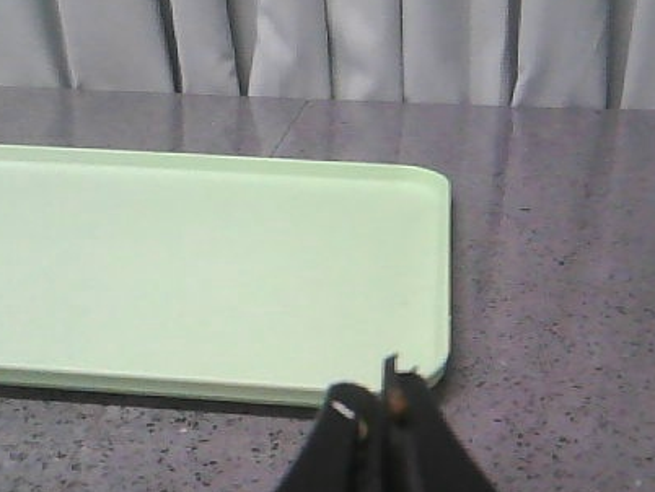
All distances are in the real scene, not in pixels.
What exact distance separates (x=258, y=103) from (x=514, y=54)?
0.791 ft

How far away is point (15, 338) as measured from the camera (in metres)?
0.341

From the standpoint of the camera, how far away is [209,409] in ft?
0.968

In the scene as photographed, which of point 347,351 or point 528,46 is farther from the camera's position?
point 528,46

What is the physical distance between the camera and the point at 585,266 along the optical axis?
402 millimetres

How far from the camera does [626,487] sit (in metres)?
0.251

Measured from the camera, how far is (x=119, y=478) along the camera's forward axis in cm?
26.2

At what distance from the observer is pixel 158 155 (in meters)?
0.541

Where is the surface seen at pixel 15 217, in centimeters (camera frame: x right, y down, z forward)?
(-17.7, -1.7, 46.7)

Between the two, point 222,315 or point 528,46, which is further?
point 528,46

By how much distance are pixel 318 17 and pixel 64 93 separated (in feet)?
0.852

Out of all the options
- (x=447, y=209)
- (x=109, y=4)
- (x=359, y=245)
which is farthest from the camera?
(x=109, y=4)

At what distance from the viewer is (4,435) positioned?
284mm

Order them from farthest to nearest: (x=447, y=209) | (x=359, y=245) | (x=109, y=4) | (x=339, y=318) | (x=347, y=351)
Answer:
1. (x=109, y=4)
2. (x=447, y=209)
3. (x=359, y=245)
4. (x=339, y=318)
5. (x=347, y=351)

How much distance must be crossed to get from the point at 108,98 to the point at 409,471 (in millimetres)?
741

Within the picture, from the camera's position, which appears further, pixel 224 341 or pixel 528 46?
pixel 528 46

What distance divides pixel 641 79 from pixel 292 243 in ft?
1.405

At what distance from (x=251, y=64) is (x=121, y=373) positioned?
53.1 centimetres

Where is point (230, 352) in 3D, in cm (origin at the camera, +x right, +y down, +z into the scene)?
(-3.9, 4.3, 32.7)

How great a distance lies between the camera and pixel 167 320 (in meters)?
0.352

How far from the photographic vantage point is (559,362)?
1.043 feet

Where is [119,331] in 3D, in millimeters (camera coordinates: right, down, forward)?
(-87, 36, 343)
